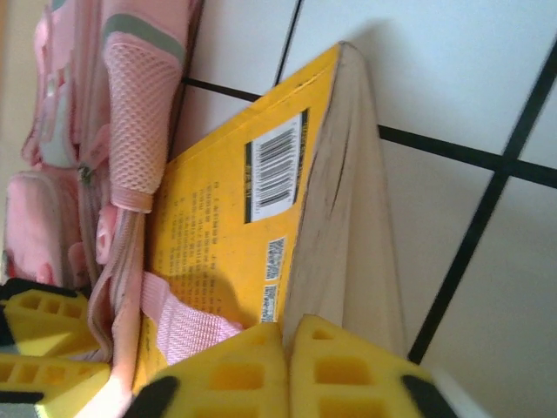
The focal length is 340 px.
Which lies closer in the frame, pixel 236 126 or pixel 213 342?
pixel 213 342

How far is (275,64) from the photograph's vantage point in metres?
0.15

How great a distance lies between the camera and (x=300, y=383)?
0.06m

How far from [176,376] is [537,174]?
8.8 centimetres

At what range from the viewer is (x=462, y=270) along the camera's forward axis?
0.288 ft

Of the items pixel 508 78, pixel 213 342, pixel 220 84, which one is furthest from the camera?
pixel 220 84

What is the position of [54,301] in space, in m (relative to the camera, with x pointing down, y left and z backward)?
(0.056, 0.141, -0.214)

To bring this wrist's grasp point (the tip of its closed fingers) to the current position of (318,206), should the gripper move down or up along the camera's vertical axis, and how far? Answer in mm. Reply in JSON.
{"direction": "up", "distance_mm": 36}

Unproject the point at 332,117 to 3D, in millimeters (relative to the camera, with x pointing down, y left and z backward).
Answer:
(-29, -17, -104)

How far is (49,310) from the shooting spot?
213mm

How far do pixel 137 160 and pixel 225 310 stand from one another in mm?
98

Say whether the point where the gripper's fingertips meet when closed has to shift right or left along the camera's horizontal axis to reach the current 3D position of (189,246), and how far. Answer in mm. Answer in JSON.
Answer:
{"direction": "left", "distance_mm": 46}

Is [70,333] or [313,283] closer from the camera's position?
[313,283]

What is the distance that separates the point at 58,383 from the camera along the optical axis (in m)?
0.18

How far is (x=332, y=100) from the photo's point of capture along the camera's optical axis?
106 mm

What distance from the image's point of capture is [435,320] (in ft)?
0.30

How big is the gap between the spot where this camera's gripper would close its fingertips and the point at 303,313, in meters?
0.008

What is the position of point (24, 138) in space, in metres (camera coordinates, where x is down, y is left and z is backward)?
(-0.143, 0.485, -0.651)

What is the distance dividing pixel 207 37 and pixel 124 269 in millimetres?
145

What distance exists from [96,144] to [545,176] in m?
0.22

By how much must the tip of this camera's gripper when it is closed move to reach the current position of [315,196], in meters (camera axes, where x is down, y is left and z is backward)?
(-0.039, -0.009, -0.006)

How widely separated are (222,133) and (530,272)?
133mm

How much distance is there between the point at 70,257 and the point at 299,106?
0.20 meters

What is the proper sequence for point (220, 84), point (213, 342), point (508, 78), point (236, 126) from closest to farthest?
point (508, 78) → point (213, 342) → point (236, 126) → point (220, 84)

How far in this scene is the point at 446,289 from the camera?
3.56 inches

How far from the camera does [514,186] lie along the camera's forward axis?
80mm

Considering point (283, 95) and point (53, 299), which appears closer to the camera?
point (283, 95)
